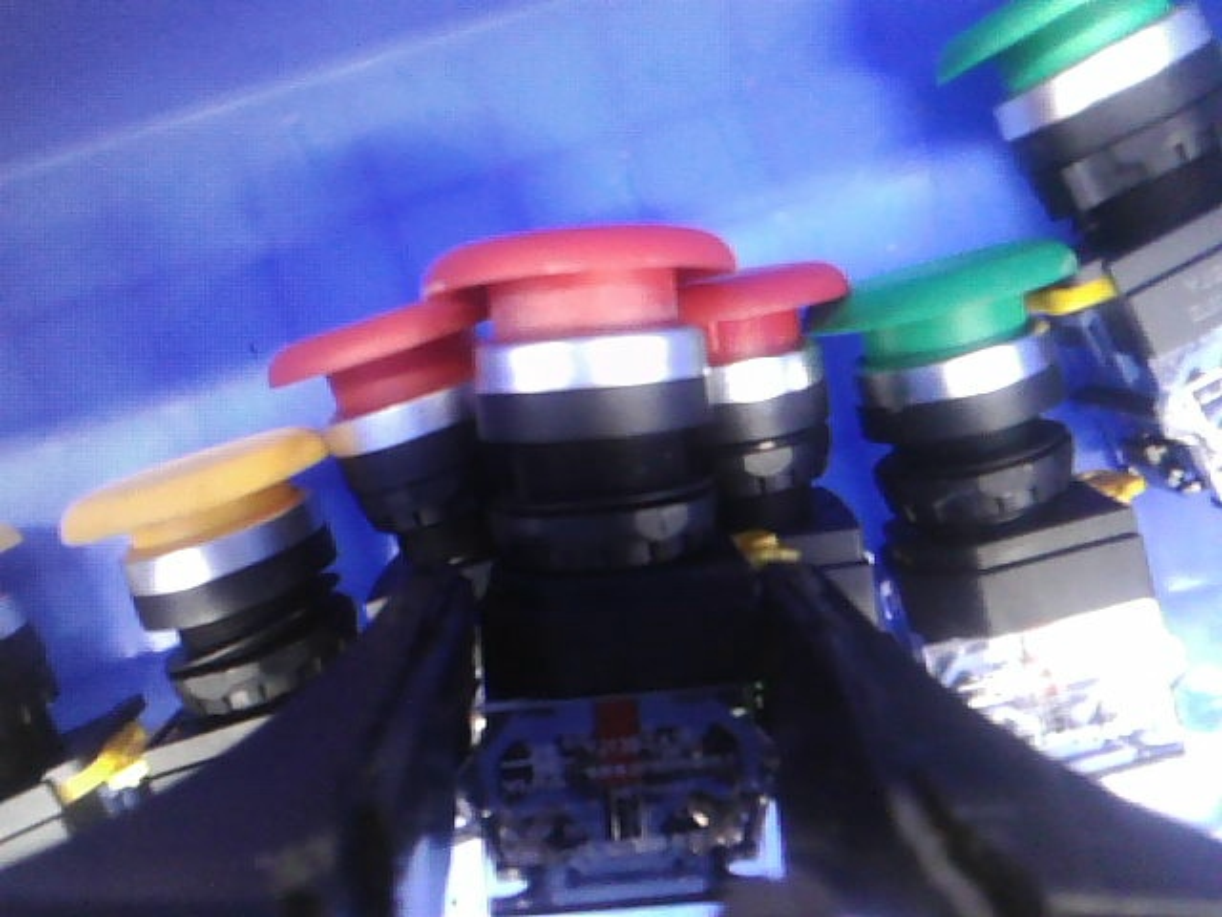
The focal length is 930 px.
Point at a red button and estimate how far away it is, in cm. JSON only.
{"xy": [745, 310], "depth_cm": 12.9}
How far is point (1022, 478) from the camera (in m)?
0.134
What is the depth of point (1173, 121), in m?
0.131
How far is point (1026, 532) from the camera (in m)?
0.135
